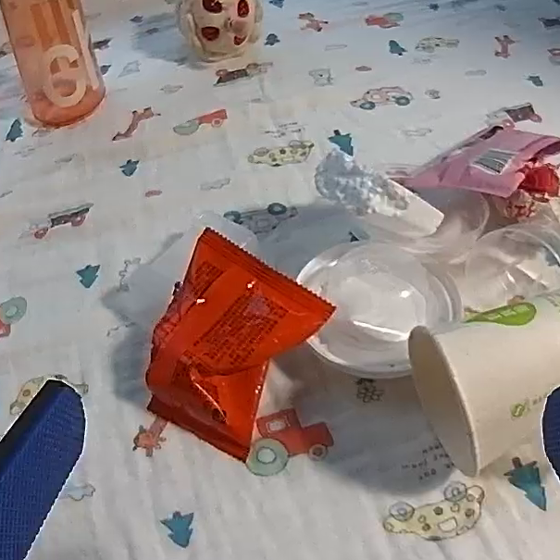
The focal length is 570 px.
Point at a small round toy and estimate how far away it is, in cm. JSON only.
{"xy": [218, 18], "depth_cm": 49.4}
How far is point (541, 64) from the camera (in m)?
0.525
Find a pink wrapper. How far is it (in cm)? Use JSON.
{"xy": [482, 166], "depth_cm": 34.5}
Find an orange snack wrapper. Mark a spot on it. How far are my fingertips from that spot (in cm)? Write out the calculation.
Where the fingertips would meet: pixel (313, 375), depth ≈ 13.1 cm
Orange snack wrapper: pixel (232, 342), depth ≈ 27.4 cm
Forward = object depth − fingertip depth = 27.4 − 13.1 = 14.3 cm
Right of the fingertips ≈ -4.0 cm
Down from the fingertips ≈ 2.2 cm
Total distance = √(forward² + right² + down²) = √(14.3² + (-4.0)² + 2.2²) = 15.0 cm
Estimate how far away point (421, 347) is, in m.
0.245
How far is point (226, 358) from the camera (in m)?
0.269
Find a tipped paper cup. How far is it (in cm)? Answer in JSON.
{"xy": [515, 365], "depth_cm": 22.4}
